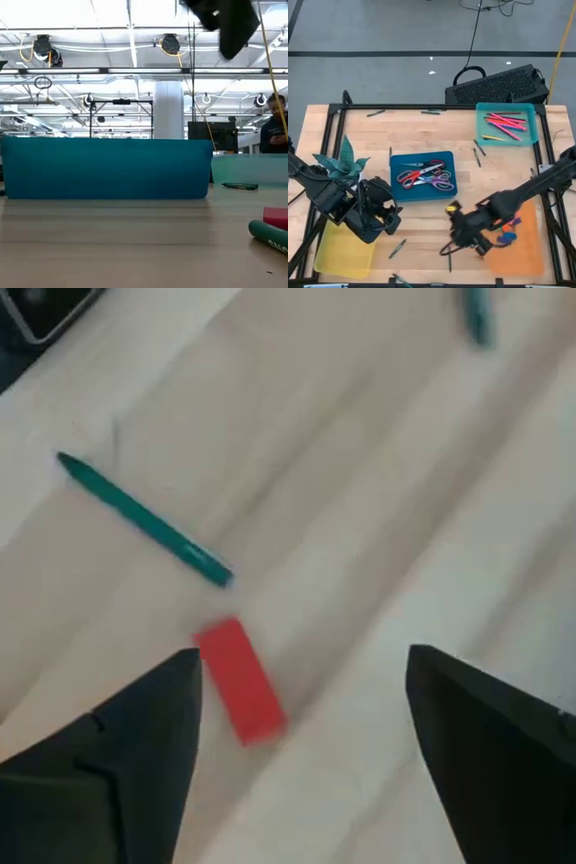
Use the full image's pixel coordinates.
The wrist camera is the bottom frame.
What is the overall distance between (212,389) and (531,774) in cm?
20.0

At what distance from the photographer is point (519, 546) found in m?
0.239

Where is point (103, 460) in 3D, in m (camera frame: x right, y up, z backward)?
(-0.078, 0.049, -0.213)

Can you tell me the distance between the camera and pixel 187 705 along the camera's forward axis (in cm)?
8.8

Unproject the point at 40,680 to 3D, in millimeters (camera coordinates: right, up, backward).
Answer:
(-97, -41, -197)

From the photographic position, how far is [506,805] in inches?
2.91

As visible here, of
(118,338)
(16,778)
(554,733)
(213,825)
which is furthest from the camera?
(118,338)

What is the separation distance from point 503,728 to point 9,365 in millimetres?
229

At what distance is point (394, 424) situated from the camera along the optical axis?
0.237 meters

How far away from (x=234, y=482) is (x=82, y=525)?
2.58 inches

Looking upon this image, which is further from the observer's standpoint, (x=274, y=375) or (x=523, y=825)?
(x=274, y=375)

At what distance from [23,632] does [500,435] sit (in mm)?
224

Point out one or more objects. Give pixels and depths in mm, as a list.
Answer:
- red eraser [238, 680]: 207 mm

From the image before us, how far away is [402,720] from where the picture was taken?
0.718 feet

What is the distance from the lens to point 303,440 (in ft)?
0.749

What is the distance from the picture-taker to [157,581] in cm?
21.0

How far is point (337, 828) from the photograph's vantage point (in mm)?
208

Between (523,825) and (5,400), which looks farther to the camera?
(5,400)
